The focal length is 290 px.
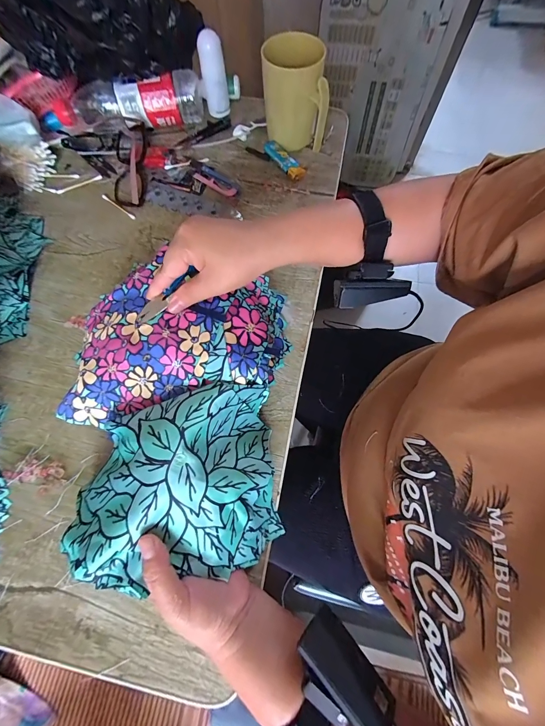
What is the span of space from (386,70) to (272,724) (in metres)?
1.58

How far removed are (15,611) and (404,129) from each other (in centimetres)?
168.9

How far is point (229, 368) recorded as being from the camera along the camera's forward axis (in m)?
0.28

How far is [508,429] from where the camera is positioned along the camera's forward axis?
6.55 inches

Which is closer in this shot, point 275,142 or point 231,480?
point 231,480

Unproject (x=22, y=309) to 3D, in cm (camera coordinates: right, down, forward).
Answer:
(-32.2, -6.9, 37.4)

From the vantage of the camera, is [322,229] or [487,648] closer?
[487,648]

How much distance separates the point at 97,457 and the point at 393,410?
32.5 centimetres

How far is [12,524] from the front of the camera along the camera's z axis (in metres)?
0.30

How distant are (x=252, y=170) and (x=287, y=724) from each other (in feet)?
2.00

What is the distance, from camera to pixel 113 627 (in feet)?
0.88

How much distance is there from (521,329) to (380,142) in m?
1.40

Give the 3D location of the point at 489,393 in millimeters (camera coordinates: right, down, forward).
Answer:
(134, 19, 180)

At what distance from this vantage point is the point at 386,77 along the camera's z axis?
3.414ft

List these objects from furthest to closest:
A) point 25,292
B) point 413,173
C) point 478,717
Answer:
point 413,173, point 25,292, point 478,717

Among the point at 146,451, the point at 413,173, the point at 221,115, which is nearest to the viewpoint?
the point at 146,451

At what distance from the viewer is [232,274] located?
25.7 cm

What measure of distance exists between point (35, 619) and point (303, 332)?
0.39m

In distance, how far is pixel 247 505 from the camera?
26.6 centimetres

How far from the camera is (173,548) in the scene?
9.37 inches

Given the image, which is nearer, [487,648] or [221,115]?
[487,648]

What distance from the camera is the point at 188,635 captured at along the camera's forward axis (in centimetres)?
21.7

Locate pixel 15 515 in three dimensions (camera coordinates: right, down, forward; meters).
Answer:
(-0.266, 0.158, 0.302)
